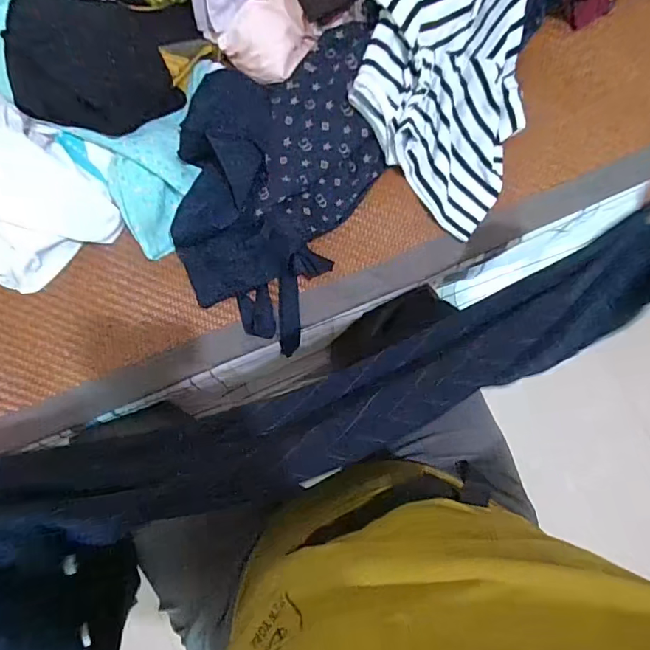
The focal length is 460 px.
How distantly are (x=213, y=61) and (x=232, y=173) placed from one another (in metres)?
0.17

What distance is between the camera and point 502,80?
606 mm

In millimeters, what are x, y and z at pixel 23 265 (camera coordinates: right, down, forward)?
(-358, -67, 555)

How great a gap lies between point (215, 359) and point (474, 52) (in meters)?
0.49

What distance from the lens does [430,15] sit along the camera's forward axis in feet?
1.92

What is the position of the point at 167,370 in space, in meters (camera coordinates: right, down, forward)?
(-0.202, 0.061, 0.585)

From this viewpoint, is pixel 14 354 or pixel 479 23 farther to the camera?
pixel 479 23

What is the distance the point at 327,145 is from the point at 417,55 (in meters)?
0.14

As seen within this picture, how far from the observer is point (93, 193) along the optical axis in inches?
22.62

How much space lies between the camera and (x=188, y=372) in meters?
0.59

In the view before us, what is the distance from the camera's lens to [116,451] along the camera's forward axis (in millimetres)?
565

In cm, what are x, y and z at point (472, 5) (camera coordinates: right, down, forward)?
(18.1, -38.8, 62.1)

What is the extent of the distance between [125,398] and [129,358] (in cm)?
5.1

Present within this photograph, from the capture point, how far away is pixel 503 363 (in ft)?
1.80

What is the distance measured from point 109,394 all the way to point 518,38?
0.66 m

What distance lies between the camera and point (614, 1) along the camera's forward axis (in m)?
0.69

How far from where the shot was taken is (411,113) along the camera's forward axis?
610mm

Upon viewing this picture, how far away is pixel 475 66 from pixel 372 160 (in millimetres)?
159

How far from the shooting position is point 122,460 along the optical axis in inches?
22.18

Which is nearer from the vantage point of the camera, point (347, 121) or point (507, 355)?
point (507, 355)
